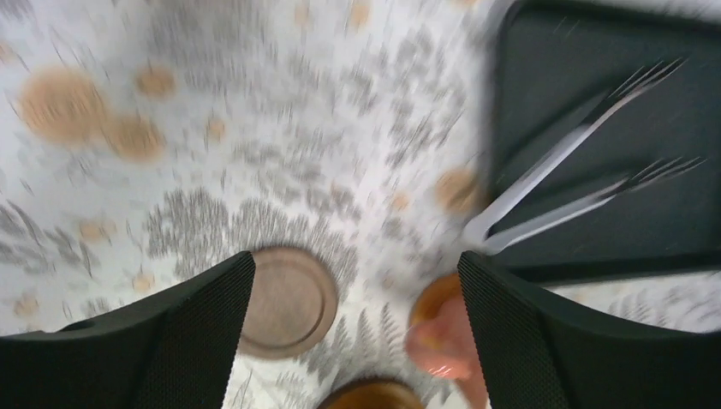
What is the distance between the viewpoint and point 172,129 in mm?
245

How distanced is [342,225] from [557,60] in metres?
0.232

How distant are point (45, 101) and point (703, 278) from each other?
62.1 cm

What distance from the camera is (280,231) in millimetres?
273

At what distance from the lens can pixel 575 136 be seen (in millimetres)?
291

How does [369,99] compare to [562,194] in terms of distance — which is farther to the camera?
[562,194]

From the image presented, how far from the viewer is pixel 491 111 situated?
30.3cm

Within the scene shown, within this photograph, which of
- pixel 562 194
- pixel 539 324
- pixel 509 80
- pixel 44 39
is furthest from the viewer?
pixel 562 194

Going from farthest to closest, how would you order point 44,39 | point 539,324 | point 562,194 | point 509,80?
1. point 562,194
2. point 509,80
3. point 44,39
4. point 539,324

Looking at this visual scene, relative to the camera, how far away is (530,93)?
1.018ft

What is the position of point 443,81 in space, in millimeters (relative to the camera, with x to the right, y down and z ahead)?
(65, -97, 289)

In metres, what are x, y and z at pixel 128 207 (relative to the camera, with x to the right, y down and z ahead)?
(-0.155, 0.002, 0.244)

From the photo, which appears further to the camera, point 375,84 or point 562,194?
point 562,194

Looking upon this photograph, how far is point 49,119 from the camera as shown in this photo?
22.6 cm

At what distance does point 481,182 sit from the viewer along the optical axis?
1.022ft

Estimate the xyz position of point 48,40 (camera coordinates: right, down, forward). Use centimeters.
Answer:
(-18.7, -9.8, 22.1)

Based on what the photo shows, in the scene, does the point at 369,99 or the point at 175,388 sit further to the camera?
the point at 369,99

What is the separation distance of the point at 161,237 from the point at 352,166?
0.143 meters

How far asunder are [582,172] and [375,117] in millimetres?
206

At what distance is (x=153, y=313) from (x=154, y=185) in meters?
0.192

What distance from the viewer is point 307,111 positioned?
0.873 ft

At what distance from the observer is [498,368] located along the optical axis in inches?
4.27

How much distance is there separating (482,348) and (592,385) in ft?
0.196
